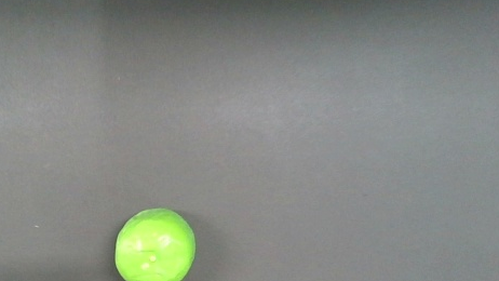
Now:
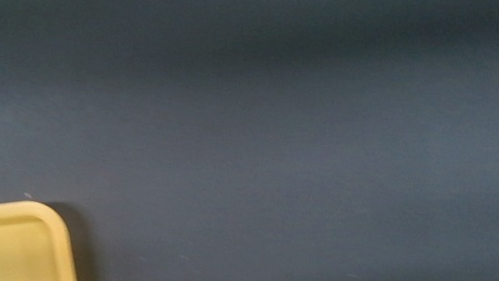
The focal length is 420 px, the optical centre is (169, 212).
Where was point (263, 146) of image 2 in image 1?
out of view
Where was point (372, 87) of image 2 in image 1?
[52, 51]
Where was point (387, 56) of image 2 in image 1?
[65, 24]
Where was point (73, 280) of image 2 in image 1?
out of view
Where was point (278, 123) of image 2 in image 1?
out of view
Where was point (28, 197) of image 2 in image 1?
out of view
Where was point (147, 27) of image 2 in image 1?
out of view
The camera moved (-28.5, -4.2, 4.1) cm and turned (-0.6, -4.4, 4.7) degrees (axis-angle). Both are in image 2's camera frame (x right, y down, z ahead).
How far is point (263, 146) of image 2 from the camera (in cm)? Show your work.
Same point in image 1: out of view, so can't triangulate
Depth by eye ≈ 40.0 cm
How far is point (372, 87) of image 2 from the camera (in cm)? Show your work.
Same point in image 1: (52, 51)
Lens distortion: small
Corrected for the turn = (52, 51) rotated by (0.6, 4.4, -4.7) degrees = (73, 58)
Disparity in x = 73 − 372 = -299 px
Pixels from centre = 73 − 169 = -96 px
Depth = (focal length × move right − pixels from centre × move ahead) ÷ disparity = (420 × (-28.5) − (-96) × 4.1) ÷ (-299) = (-11970 − (-393.6)) ÷ (-299) = -11576.4 ÷ (-299) = 38.7 cm
